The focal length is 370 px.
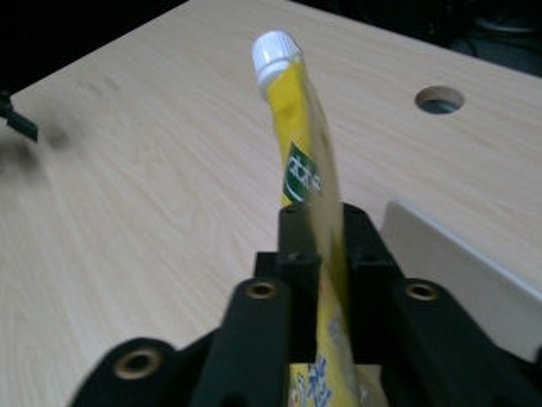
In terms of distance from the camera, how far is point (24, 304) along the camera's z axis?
0.342 meters

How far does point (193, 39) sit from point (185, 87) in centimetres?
13.6

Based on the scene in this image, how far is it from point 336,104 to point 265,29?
0.231 meters

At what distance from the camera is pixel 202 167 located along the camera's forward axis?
1.321ft

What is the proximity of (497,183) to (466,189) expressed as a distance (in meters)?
0.025

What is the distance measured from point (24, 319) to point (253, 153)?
0.262m

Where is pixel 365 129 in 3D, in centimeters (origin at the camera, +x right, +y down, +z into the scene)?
(9.8, -7.7, 38.0)

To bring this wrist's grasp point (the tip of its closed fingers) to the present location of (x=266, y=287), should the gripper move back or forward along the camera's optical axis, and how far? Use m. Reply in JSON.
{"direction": "back", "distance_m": 0.041}

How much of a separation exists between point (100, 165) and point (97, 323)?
0.684 ft

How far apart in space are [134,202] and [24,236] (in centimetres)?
12.6

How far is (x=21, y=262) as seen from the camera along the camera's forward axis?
378mm

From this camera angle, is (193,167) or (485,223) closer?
(485,223)

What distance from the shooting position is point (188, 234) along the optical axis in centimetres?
34.7

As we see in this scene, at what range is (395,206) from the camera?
1.032ft

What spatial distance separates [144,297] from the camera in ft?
1.035

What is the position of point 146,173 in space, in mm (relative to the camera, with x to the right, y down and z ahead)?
(-139, -33, 417)

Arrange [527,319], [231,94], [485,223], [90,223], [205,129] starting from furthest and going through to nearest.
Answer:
[231,94] > [205,129] > [90,223] > [485,223] > [527,319]

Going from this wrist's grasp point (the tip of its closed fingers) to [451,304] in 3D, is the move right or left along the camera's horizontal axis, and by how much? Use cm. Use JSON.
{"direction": "right", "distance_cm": 2.0}

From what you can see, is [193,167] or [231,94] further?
[231,94]

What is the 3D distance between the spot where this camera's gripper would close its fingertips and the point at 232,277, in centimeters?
20.8

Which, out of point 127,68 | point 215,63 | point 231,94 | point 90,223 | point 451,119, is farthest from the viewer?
point 127,68

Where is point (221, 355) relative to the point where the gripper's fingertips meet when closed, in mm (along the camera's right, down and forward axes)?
(-20, 16, -57)

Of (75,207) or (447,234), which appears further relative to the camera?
(75,207)

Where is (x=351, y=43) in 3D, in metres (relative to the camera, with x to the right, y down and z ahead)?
(0.108, -0.215, 0.490)

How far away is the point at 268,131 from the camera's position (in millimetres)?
414

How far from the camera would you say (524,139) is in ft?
1.070

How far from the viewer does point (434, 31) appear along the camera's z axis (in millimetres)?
1432
